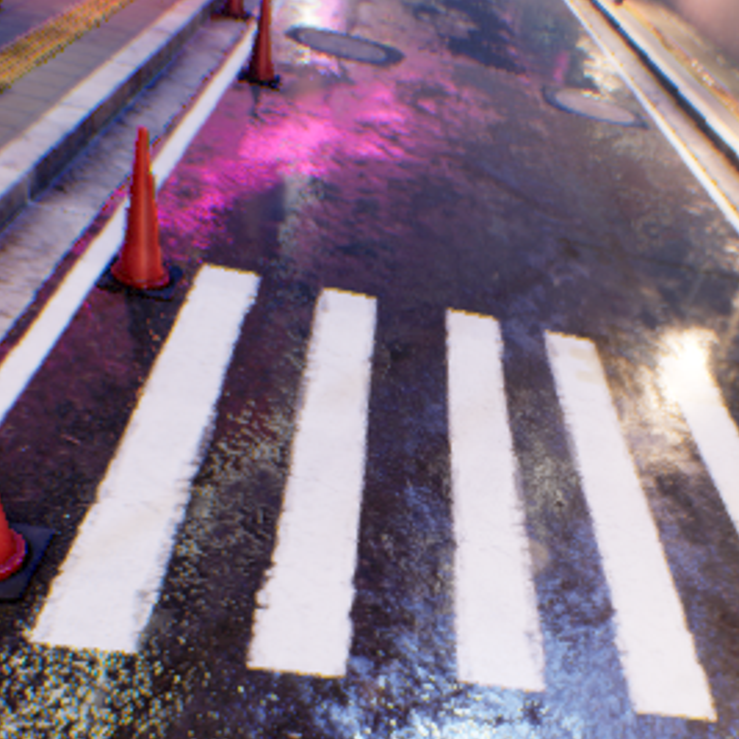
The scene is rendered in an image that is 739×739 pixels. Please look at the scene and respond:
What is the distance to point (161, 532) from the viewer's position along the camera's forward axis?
3.62 metres

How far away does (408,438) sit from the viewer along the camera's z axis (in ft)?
14.8

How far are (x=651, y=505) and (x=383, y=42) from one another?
963 cm

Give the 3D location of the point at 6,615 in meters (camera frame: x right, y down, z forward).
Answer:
(-1.23, 0.87, 3.13)

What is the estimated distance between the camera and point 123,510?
12.1ft

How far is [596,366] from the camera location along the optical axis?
5.60 meters

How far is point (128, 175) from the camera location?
683 centimetres

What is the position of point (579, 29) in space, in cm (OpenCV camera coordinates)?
(406, -618, 1763)

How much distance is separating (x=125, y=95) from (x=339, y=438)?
4757mm

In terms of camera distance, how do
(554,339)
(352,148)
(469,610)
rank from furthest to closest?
(352,148) → (554,339) → (469,610)

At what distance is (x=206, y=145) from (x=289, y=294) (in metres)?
2.55

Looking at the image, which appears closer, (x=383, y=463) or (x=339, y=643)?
(x=339, y=643)

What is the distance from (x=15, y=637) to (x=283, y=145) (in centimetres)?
581

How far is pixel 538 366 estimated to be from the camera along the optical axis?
5.46 metres

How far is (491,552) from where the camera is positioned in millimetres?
3821

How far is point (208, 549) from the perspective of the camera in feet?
11.7

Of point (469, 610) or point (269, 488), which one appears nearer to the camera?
point (469, 610)

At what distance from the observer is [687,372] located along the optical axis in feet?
19.0

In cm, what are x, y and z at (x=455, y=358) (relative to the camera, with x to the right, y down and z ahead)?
(54, -3, 536)

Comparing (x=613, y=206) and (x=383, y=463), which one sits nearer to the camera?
(x=383, y=463)

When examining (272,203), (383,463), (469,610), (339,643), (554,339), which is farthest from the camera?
(272,203)

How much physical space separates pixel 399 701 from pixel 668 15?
20.9 meters

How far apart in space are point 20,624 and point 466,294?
3.86m
